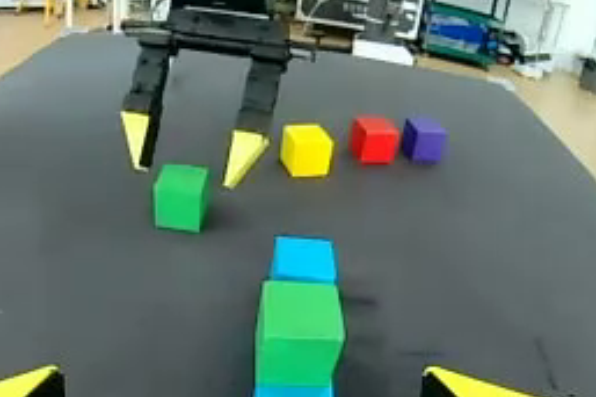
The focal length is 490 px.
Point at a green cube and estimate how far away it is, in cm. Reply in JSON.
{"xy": [300, 323], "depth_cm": 17.4}
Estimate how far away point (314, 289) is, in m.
0.188
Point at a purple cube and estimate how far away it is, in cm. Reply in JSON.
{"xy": [423, 140], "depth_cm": 41.6}
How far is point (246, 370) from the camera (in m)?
0.223
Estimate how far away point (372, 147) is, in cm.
40.5
